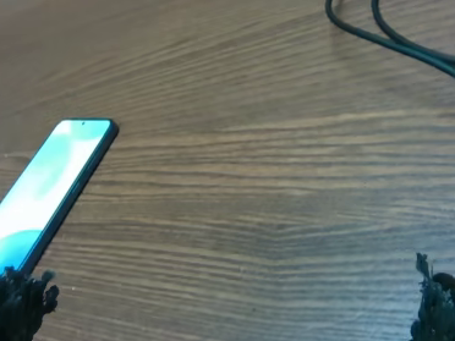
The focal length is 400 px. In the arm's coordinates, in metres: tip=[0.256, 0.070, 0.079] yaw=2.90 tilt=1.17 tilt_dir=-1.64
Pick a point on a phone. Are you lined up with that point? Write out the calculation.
Phone: pixel (15, 235)
Spot straight below the gripper: below the picture
Offset right in the picture ~ -0.208 m
Offset up in the picture ~ 0.099 m
Picture right, in the arm's axes = (cos(yaw), sin(yaw)) = (cos(2.90), sin(2.90)) = (-0.971, 0.239)
Picture up, in the arm's axes = (-sin(yaw), cos(yaw)) = (-0.239, -0.971)
Move = offset right * picture right + offset up * picture up = -0.208 * (-0.971, 0.239) + 0.099 * (-0.239, -0.971) = (0.178, -0.146) m
New position = tip + move = (0.256, 0.070) + (0.178, -0.146) = (0.434, -0.076) m
Distance to move = sqrt(0.178**2 + (-0.146)**2) = 0.230 m
Lined up (within 0.02 m)? 0.230 >= 0.02, so no
